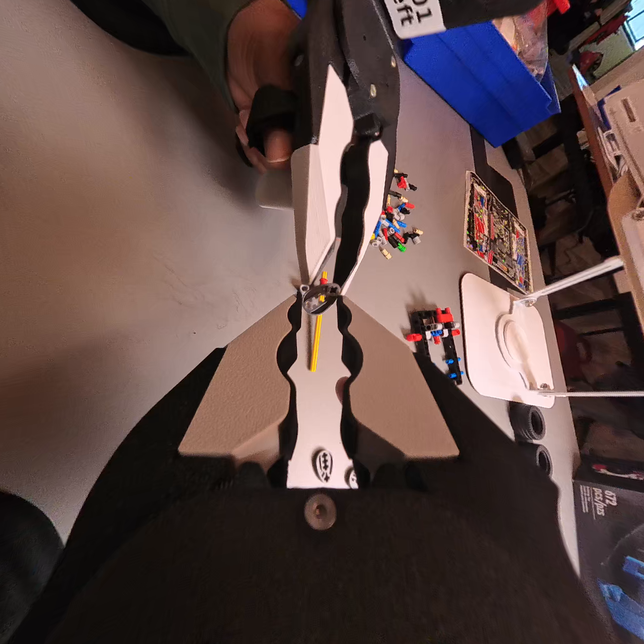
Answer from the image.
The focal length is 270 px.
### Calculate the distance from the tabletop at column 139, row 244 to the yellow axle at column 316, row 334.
About 141 mm.

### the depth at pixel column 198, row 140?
About 221 mm.

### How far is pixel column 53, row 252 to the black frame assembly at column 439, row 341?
About 330 mm.

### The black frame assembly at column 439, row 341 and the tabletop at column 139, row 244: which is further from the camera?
The black frame assembly.

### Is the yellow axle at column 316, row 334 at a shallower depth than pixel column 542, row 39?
Yes.

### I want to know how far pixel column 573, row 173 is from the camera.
About 1524 mm.

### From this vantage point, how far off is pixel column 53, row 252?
About 158 mm.

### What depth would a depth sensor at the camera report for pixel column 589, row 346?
About 1767 mm.

